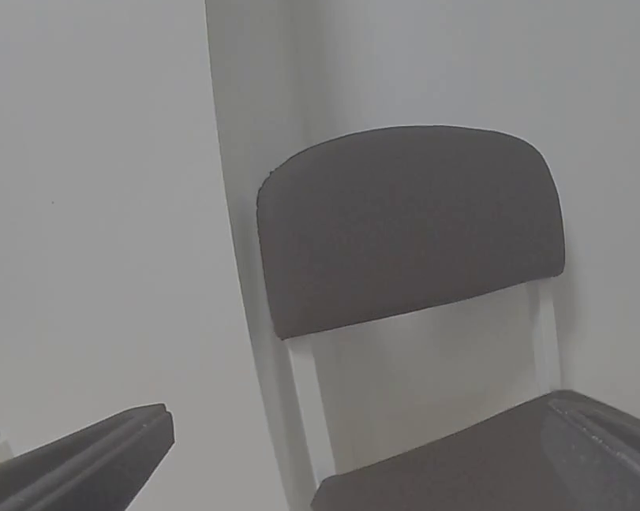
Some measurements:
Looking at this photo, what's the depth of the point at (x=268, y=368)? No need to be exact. 44 centimetres
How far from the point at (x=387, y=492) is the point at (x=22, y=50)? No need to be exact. 71 centimetres
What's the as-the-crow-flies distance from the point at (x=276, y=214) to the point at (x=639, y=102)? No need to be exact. 57 centimetres
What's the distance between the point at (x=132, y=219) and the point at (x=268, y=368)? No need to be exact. 22 centimetres
